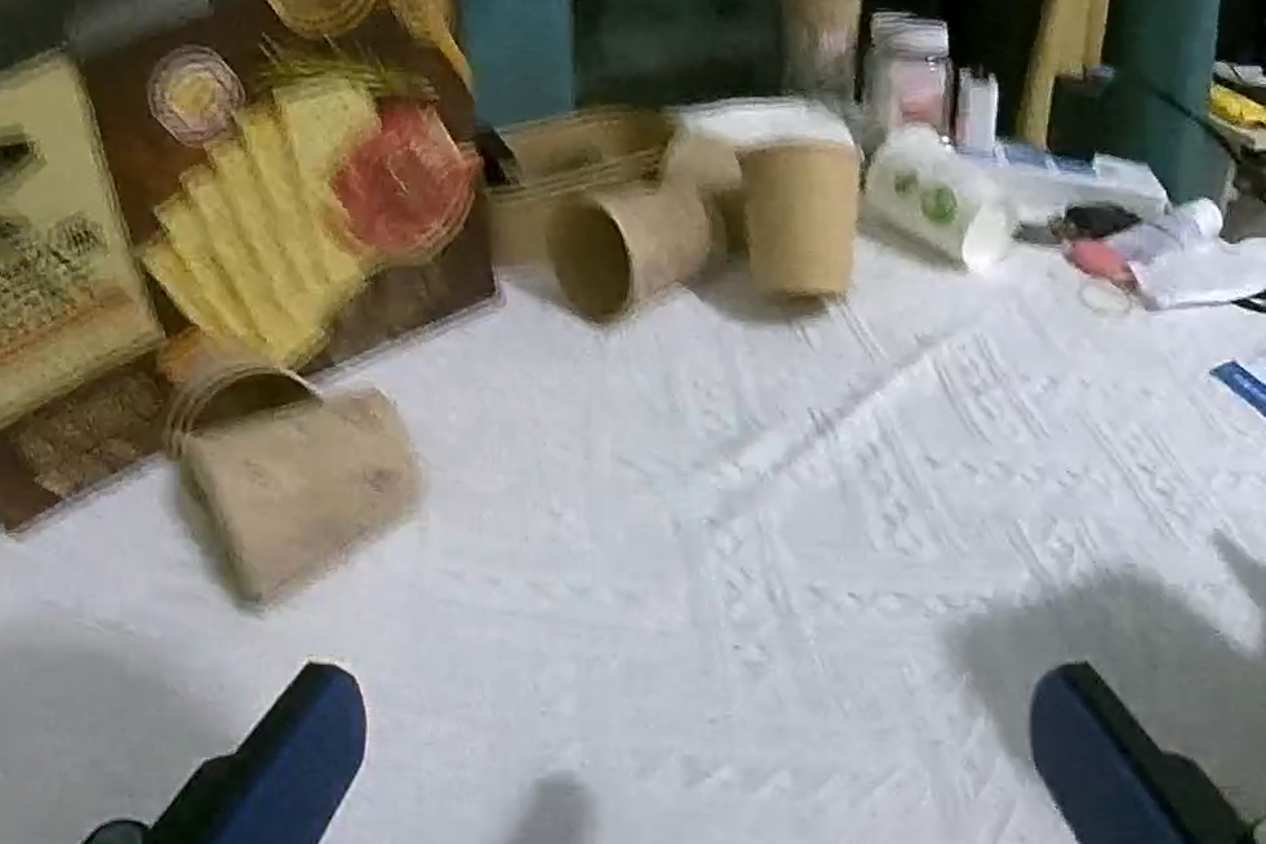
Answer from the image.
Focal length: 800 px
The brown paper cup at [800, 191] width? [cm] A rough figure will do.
6
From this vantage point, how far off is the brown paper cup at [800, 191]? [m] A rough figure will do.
0.41
